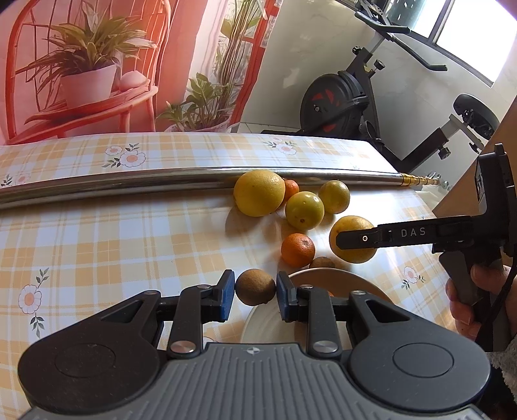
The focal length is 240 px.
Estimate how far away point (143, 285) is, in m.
0.20
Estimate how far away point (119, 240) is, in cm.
22.0
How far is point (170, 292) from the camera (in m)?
0.20
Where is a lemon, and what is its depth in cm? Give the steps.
Location: (334, 194)
Endpoints: (328, 181), (342, 212)
Size in pixels = √((342 - 328)² + (212 - 181)²) = 34 px
Actual size ≈ 4.6 cm
Depth = focal length · actual size / size in pixels = 240 · 4.6 / 34 = 32.5 cm
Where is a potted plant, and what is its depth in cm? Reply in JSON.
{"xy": [87, 56], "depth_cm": 32.0}
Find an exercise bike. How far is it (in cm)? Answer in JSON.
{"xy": [338, 104], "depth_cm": 109.1}
